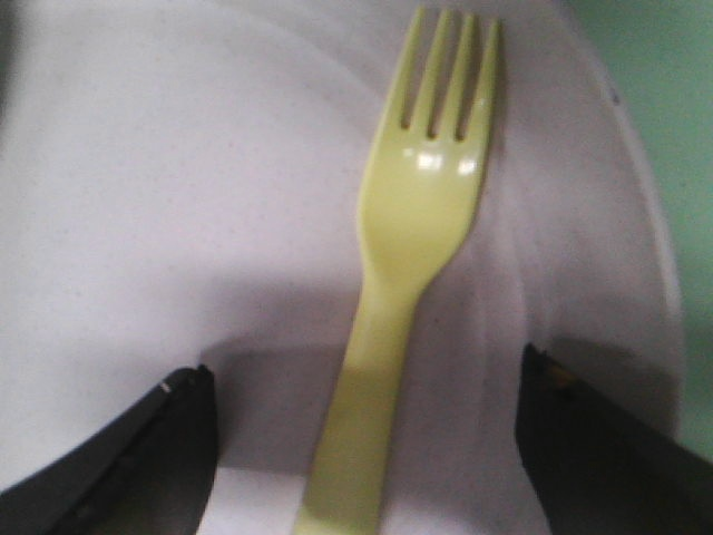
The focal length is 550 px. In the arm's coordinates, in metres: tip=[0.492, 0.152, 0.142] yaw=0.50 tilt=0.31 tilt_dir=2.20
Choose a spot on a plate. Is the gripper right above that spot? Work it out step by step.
Plate: at (186, 138)
Where the gripper would land: (367, 399)
Error right in the image ≈ -0.040 m
Error up in the image ≈ 0.058 m
Image right, in the arm's axes = (cos(yaw), sin(yaw)) = (cos(0.50), sin(0.50)) = (0.878, 0.479)
Image up, in the arm's axes = (-sin(yaw), cos(yaw)) = (-0.479, 0.878)
Move = error right × image right + error up × image up = -0.040 × (0.878, 0.479) + 0.058 × (-0.479, 0.878) = (-0.063, 0.032) m
Goal = tip + move = (0.492, 0.152) + (-0.063, 0.032) = (0.429, 0.184) m
Distance to move = √((-0.063)² + 0.032²) = 0.071 m
Lined up (within 0.02 m)? 0.071 ≥ 0.02, so no
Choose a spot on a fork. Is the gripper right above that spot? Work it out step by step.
Fork: at (419, 194)
Where the gripper would land: (367, 399)
Error right in the image ≈ 0.011 m
Error up in the image ≈ 0.044 m
Image right, in the arm's axes = (cos(yaw), sin(yaw)) = (cos(0.50), sin(0.50)) = (0.878, 0.479)
Image up, in the arm's axes = (-sin(yaw), cos(yaw)) = (-0.479, 0.878)
Move = error right × image right + error up × image up = 0.011 × (0.878, 0.479) + 0.044 × (-0.479, 0.878) = (-0.011, 0.044) m
Goal = tip + move = (0.492, 0.152) + (-0.011, 0.044) = (0.481, 0.196) m
Distance to move = √((-0.011)² + 0.044²) = 0.045 m
Lined up (within 0.02 m)? 0.045 ≥ 0.02, so no
